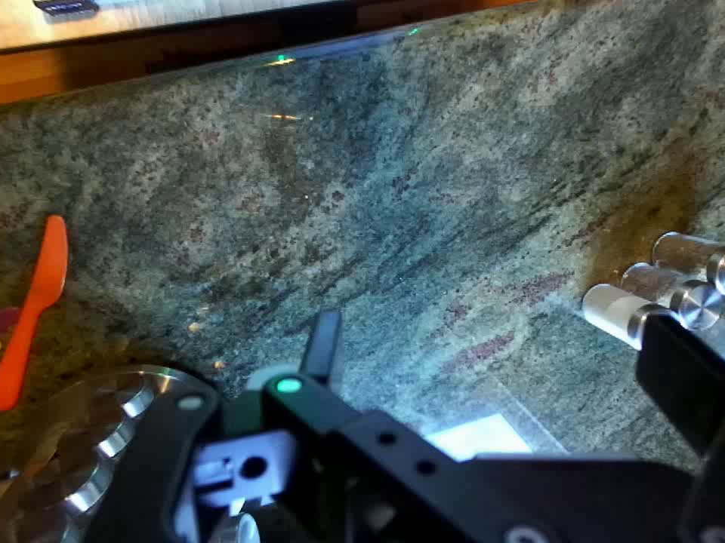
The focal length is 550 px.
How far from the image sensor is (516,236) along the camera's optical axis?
20.64 inches

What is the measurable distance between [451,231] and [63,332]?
1.142 ft

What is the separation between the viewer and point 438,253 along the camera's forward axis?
0.516m

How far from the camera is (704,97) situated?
522 millimetres

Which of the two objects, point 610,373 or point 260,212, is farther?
point 610,373

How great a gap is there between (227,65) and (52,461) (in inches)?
12.44

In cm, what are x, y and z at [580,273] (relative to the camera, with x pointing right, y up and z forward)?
(21.8, -0.2, 54.5)

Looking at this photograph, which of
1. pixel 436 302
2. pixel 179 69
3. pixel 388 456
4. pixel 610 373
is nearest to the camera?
pixel 388 456

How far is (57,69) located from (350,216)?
0.279 meters

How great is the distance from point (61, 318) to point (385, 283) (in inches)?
10.93

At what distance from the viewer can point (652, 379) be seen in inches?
5.90

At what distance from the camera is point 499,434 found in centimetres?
57.2

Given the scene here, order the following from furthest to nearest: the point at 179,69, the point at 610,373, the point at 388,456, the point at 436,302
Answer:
the point at 610,373 > the point at 436,302 > the point at 179,69 > the point at 388,456

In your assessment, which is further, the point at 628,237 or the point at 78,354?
the point at 628,237

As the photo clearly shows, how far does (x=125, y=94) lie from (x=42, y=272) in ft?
0.523

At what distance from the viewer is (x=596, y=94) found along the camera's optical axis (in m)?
0.505

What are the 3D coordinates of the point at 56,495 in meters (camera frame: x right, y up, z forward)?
(-0.166, -0.122, 0.307)

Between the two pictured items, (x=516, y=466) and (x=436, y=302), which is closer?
(x=516, y=466)

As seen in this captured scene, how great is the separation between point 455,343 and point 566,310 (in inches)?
4.75

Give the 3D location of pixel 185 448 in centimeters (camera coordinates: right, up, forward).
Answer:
(-3.0, -3.0, 9.6)

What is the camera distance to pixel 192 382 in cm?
48.1

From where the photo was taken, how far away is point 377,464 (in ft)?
0.277

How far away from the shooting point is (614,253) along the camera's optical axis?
54.6cm
